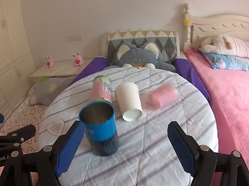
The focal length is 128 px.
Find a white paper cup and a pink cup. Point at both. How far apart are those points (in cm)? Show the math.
White paper cup: pixel (129, 100), depth ≈ 32.9 cm
Pink cup: pixel (163, 97), depth ≈ 33.6 cm
Difference across the image ≈ 9.4 cm
Depth difference = 33.6 - 32.9 = 0.7 cm
Straight-line distance = √(difference across the image² + depth difference²) = √(9.4² + 0.7²) = 9.4 cm
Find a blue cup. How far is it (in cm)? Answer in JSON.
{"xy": [99, 130], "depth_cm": 20.4}
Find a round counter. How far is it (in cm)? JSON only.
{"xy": [148, 164], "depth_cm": 22.4}
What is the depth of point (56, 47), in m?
1.523
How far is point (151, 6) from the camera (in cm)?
106.6
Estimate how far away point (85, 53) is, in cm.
149.8
